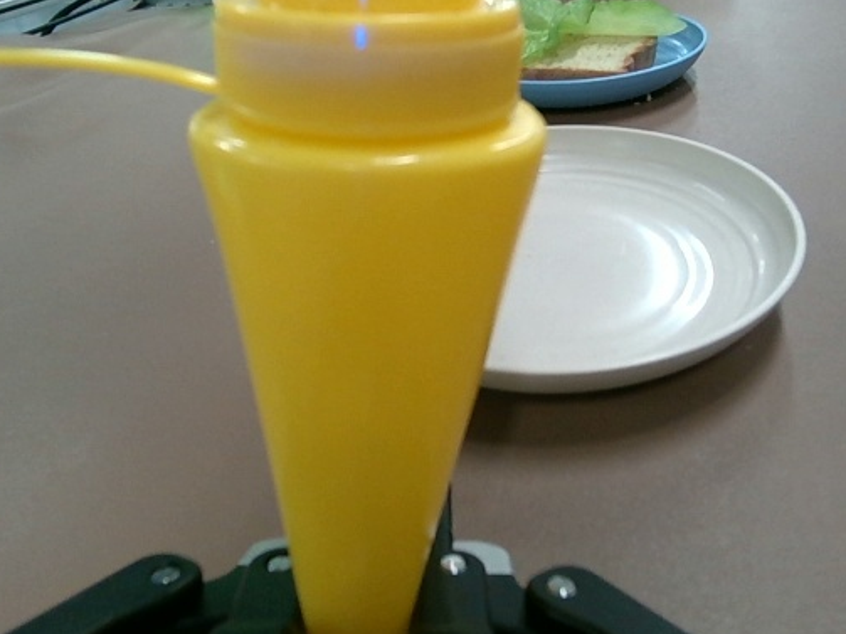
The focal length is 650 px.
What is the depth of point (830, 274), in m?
0.269
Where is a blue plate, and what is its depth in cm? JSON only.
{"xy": [560, 89], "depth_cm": 41.9}
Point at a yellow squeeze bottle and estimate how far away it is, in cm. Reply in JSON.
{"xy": [370, 143], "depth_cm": 6.5}
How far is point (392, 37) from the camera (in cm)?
6.3
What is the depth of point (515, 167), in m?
0.070
